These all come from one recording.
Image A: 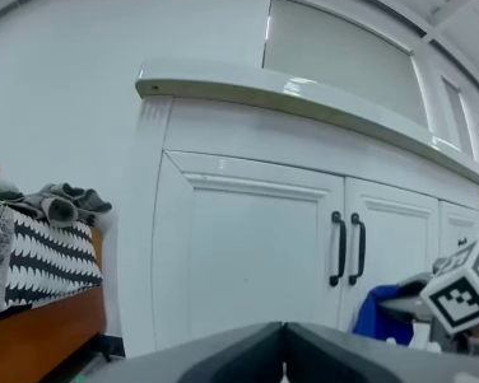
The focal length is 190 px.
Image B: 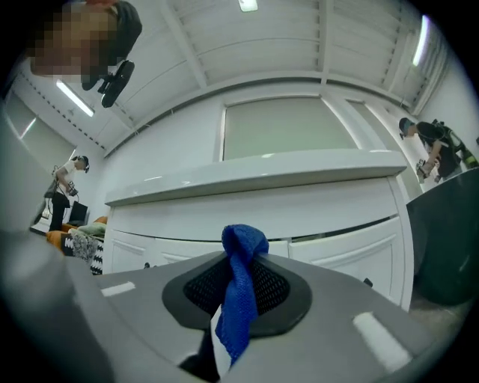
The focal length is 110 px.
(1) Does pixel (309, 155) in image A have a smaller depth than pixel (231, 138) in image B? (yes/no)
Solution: Yes
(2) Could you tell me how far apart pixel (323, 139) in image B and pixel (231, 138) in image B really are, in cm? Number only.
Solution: 101.2
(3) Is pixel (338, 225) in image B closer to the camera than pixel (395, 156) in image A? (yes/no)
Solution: Yes
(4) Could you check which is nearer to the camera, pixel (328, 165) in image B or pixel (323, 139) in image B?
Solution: pixel (328, 165) in image B
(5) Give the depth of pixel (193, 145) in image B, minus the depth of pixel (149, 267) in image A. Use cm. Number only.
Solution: 85.9
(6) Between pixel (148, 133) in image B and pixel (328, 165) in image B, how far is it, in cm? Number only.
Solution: 266.4
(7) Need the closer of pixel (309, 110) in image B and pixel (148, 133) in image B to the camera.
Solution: pixel (309, 110) in image B
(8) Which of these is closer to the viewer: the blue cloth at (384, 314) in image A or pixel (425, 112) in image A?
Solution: blue cloth at (384, 314) in image A
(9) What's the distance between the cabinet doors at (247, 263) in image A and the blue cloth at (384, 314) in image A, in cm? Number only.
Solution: 23.5
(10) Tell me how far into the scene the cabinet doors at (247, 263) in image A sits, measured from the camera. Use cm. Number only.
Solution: 25.6
